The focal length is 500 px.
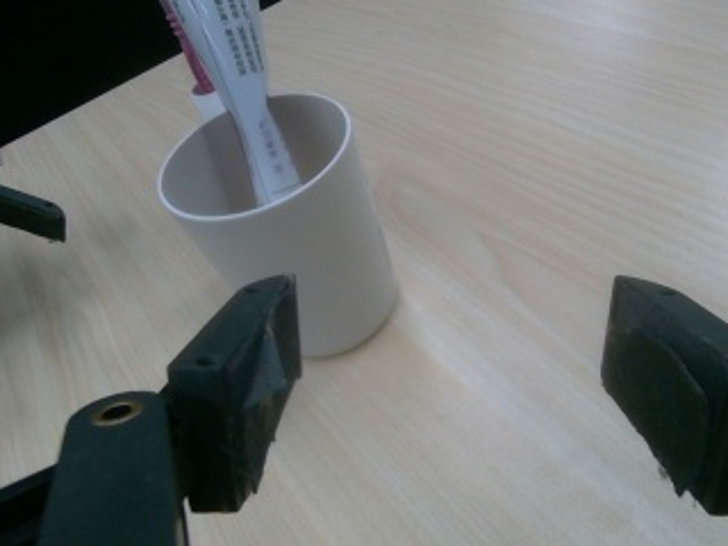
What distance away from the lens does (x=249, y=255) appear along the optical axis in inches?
7.12

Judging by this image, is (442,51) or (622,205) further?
(442,51)

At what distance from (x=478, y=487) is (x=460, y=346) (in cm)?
6.3

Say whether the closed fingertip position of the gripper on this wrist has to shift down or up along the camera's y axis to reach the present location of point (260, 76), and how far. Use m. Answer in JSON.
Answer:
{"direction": "up", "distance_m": 0.077}

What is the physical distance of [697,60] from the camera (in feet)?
1.03

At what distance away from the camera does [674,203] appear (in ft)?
0.80

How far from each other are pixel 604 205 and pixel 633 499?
0.492 ft

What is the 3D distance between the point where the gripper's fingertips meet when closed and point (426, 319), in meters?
0.13

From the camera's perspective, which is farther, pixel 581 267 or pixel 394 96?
pixel 394 96

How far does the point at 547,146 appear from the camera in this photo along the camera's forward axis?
11.69 inches

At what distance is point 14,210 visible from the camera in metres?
0.30

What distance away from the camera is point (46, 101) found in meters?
0.59

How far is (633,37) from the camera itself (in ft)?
1.15

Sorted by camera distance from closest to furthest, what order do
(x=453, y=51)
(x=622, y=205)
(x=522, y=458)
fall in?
(x=522, y=458) < (x=622, y=205) < (x=453, y=51)

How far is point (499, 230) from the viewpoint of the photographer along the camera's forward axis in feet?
0.86

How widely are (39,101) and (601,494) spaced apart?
67.5 cm

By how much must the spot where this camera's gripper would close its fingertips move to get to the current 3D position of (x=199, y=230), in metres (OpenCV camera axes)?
(-0.075, -0.021, 0.064)

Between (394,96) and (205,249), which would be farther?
(394,96)

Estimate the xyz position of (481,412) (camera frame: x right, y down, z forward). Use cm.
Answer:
(4.9, 5.8, 20.1)

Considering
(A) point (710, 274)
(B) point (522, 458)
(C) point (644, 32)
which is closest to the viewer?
(B) point (522, 458)

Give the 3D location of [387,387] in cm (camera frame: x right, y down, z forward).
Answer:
(1.1, 5.1, 22.1)

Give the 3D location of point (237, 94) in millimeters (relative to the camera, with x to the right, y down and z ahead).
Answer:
(-44, -63, 178)

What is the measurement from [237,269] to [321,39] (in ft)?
1.20

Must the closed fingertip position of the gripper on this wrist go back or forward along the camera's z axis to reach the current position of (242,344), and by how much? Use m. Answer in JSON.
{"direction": "back", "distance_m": 0.037}

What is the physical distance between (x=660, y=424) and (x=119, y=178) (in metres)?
0.41

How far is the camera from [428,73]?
389mm

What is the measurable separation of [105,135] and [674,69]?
459 mm
